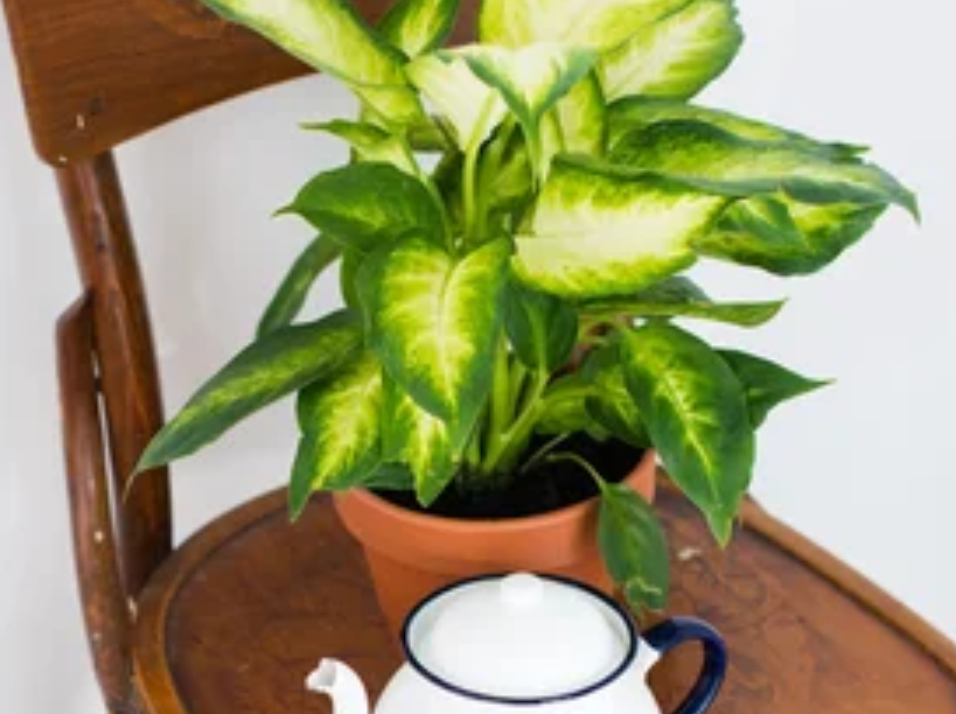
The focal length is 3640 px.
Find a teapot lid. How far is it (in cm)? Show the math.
Location: (520, 638)
Endpoints: (404, 635), (635, 638)
Size in the image = sqrt((635 - 404)^2 + (638 - 635)^2) = 231 px
Physical size ≈ 12.2 cm
Distance from the camera = focal length * physical size / size in the image = 3640 * 12.2 / 231 = 192.2 cm
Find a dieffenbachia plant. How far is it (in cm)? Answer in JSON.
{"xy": [537, 197], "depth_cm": 188.0}
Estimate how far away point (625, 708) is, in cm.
191.2
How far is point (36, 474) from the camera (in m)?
2.41
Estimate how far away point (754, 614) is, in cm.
214.4
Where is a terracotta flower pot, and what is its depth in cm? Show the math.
Location: (474, 544)
Endpoints: (365, 554), (649, 502)
Size in the image = sqrt((649 - 365)^2 + (554 - 502)^2) = 289 px
Physical size ≈ 16.0 cm
Distance from the camera = focal length * physical size / size in the image = 3640 * 16.0 / 289 = 201.5 cm
